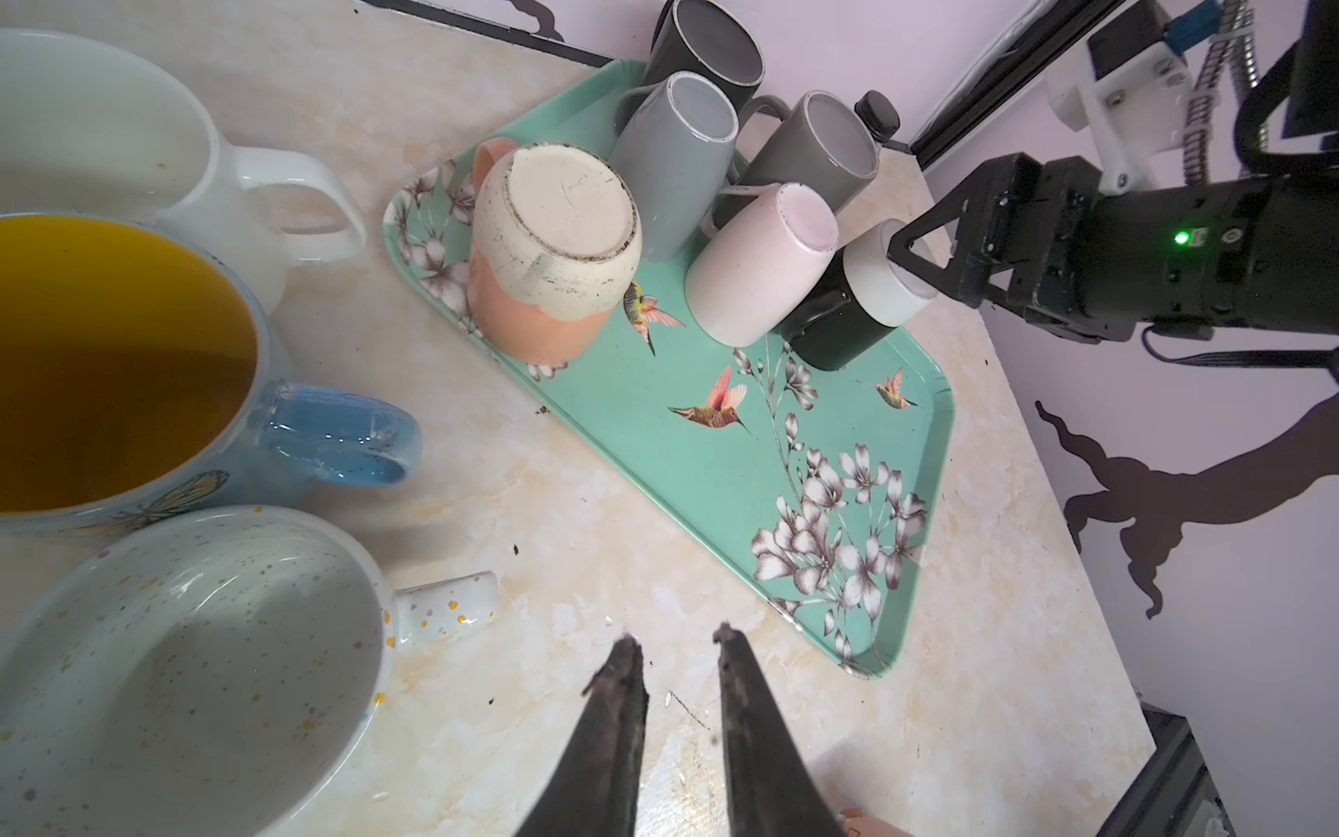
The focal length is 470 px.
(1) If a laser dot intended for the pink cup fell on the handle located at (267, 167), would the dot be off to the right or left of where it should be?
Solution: Left
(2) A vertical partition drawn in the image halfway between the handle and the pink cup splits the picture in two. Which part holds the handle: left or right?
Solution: Left
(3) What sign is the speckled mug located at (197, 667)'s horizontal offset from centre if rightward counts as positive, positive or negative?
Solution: Negative
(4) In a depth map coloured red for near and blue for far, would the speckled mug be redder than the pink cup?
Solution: Yes
